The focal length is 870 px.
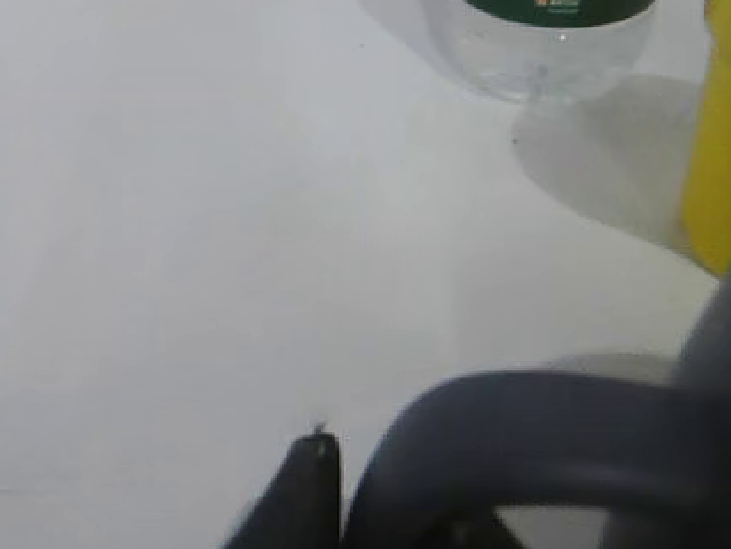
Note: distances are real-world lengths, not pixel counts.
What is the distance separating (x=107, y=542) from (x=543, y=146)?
0.154m

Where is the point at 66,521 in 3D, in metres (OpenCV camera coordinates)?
(-0.053, 0.044, 0.155)

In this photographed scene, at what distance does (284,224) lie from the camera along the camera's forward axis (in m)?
0.217

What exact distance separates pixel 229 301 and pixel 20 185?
0.243ft

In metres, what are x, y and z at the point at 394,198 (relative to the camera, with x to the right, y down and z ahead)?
(0.008, -0.020, 0.225)

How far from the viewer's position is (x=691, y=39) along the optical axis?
286 mm

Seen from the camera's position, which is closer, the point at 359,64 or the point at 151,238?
the point at 151,238

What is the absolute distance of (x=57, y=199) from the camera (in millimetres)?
224

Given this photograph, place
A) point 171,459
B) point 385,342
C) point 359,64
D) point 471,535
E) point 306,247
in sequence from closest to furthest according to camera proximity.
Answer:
point 471,535
point 171,459
point 385,342
point 306,247
point 359,64

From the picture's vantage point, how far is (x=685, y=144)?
0.242 metres

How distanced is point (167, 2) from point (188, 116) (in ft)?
0.247

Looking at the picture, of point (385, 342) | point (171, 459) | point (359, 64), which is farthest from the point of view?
point (359, 64)

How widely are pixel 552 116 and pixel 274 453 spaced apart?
0.138 meters

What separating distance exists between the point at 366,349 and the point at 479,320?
0.087 feet

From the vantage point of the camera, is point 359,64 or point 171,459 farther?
point 359,64

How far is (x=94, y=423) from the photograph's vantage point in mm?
171

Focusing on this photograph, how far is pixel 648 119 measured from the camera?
0.823 ft

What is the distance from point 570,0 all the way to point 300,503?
6.91 inches

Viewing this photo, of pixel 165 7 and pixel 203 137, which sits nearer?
pixel 203 137

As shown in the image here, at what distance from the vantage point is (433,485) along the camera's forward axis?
3.44 inches

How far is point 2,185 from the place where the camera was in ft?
0.750

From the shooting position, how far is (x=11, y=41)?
286 millimetres

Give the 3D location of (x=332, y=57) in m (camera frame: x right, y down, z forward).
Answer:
(-0.011, -0.069, 0.279)
